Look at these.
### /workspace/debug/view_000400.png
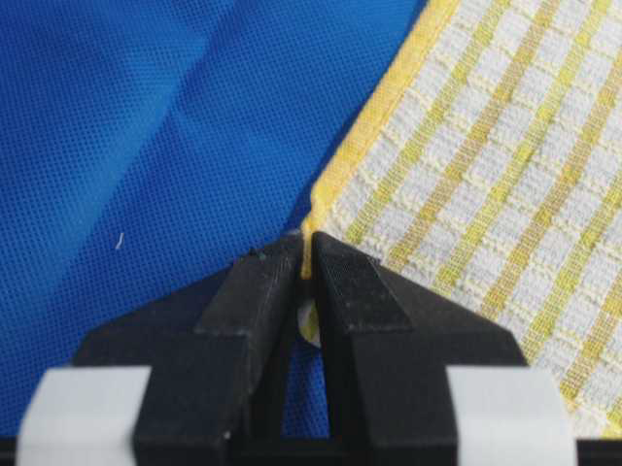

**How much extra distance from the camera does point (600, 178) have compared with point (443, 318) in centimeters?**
About 8.1 cm

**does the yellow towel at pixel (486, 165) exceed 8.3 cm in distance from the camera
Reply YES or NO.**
YES

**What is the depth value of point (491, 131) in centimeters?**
About 17.1 cm

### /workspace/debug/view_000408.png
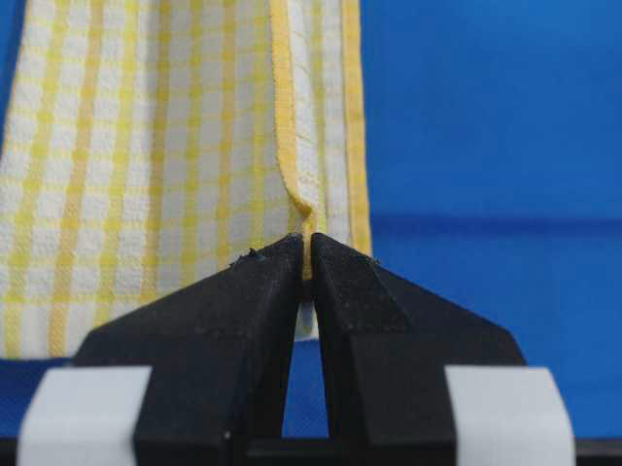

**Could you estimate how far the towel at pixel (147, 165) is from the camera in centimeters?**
About 21.9 cm

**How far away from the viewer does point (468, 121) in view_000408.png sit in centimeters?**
About 25.0 cm

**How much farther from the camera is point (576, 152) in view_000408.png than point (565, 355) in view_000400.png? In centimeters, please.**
9.6 cm

